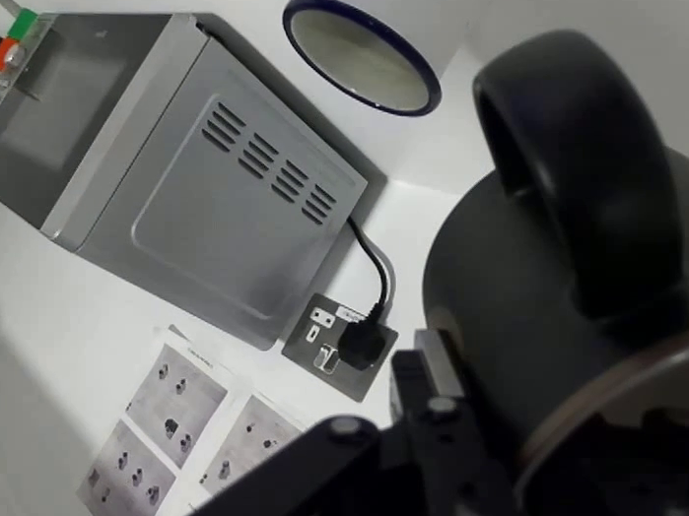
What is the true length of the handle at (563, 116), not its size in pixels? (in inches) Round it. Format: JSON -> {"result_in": 2}
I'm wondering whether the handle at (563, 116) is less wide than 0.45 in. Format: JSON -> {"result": false}
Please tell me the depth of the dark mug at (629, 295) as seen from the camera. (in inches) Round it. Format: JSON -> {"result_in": 5}
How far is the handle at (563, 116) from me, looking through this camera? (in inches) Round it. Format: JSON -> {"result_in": 5}
